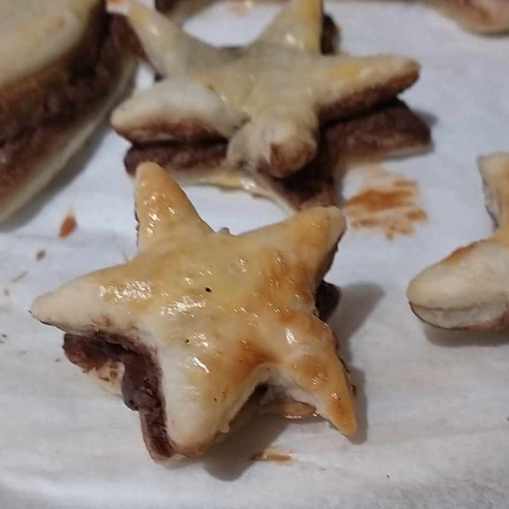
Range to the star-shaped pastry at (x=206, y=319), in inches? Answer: 9.5 in
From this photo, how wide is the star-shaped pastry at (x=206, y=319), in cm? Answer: 6.5 cm
